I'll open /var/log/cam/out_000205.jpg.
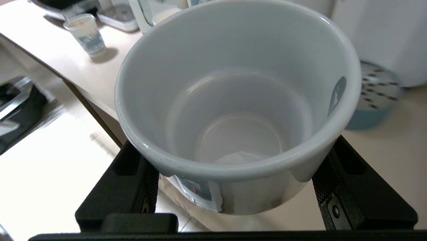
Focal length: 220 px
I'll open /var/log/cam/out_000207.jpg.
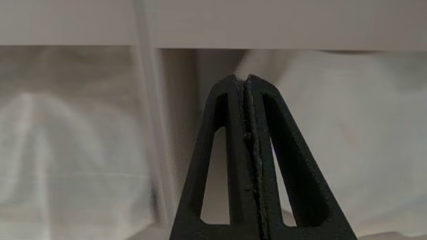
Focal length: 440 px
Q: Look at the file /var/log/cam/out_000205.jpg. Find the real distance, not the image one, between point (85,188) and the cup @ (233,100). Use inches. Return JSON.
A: {"answer_in": 58.5}
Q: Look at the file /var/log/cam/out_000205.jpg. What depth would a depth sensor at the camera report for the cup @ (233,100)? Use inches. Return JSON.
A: {"answer_in": 5.1}
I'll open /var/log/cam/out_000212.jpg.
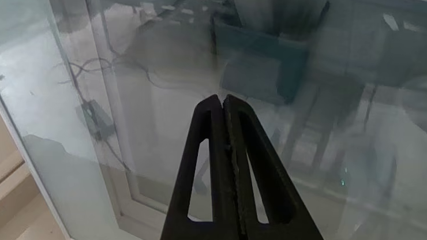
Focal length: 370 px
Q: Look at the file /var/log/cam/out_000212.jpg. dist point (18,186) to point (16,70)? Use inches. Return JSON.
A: {"answer_in": 7.5}
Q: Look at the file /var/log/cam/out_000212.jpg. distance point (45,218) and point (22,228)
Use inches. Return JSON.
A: {"answer_in": 0.8}
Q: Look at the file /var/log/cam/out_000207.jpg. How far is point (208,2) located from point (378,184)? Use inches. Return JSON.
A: {"answer_in": 18.2}
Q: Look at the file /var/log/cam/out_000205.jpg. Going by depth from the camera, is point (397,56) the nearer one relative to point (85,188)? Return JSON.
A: {"answer": true}
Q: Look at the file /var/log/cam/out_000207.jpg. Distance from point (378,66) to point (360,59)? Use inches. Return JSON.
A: {"answer_in": 1.2}
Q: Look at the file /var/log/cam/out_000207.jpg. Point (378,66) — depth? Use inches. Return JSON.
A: {"answer_in": 26.4}
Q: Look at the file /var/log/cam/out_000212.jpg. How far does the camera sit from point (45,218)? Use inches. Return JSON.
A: {"answer_in": 12.6}
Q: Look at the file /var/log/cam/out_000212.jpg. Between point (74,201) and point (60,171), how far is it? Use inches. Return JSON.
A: {"answer_in": 1.2}
